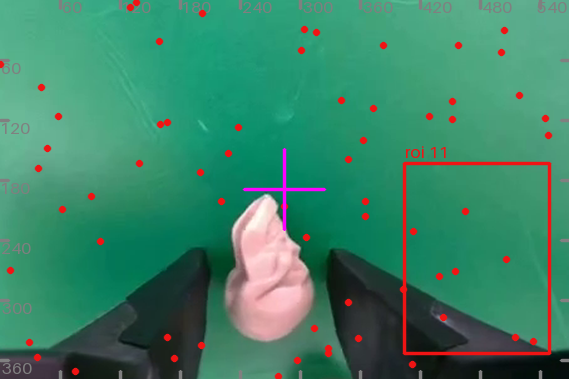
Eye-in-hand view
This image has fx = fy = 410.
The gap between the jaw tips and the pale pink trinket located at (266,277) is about 14 mm.
